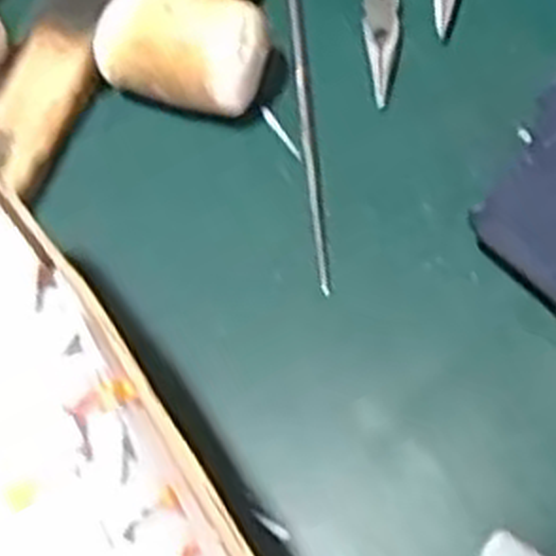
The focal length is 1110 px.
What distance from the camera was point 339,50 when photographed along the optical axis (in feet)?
1.496

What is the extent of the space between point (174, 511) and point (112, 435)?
3.2 centimetres

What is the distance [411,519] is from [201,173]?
0.152 meters

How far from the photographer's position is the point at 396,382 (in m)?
0.403

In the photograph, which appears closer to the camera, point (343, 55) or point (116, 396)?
point (116, 396)

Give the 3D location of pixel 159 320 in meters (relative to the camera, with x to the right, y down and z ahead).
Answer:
(-0.043, 0.015, 0.414)

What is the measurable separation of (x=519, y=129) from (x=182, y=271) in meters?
0.143

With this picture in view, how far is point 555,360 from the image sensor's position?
398mm

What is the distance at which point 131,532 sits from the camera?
0.364 meters

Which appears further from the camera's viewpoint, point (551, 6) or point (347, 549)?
point (551, 6)

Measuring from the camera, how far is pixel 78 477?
14.50 inches

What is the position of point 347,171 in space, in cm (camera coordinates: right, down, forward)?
(2.7, -4.2, 43.2)

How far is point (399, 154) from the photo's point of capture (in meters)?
0.433

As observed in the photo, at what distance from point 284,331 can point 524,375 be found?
0.289 ft

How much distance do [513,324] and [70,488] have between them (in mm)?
163

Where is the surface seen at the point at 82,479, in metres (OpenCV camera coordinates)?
(-0.062, 0.063, 0.369)

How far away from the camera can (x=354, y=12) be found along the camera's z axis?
0.464m

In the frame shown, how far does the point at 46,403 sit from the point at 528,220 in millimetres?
179

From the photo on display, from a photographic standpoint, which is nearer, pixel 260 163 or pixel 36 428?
pixel 36 428

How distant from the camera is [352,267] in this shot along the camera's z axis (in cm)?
41.8

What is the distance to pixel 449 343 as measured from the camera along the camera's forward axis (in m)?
0.406
